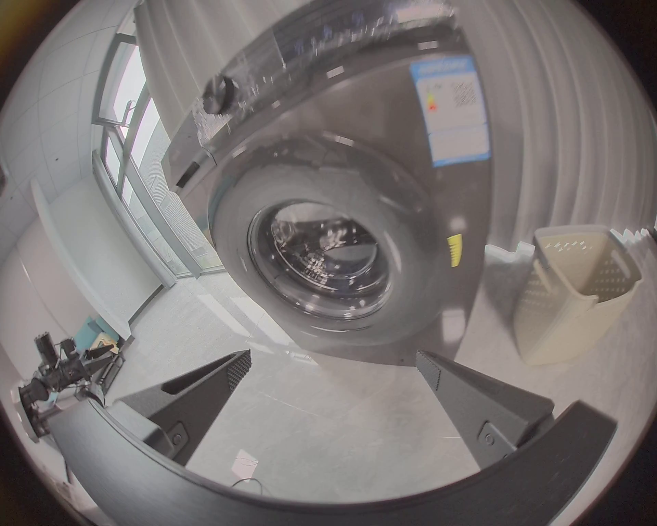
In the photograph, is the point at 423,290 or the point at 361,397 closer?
the point at 423,290

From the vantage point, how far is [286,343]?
80.5 centimetres

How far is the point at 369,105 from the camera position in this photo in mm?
146

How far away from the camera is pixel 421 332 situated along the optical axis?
369 millimetres

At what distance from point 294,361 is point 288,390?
0.425 ft

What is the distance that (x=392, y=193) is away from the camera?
21.0 centimetres

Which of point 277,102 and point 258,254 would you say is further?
point 258,254

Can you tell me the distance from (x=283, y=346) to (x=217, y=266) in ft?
5.892

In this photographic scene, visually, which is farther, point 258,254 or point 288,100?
point 258,254

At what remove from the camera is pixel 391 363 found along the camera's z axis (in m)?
0.535

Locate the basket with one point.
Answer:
(575,288)

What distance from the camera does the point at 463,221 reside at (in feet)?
0.630

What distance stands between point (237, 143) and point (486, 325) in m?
0.869

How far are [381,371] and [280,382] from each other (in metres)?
0.418

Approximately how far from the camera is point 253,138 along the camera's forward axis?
20.5cm

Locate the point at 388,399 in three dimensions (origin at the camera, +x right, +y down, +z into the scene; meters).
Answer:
(0.188, 0.441, 0.464)

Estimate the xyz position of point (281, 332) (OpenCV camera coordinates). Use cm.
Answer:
(-25.5, 36.7, 88.1)

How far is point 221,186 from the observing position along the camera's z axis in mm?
284
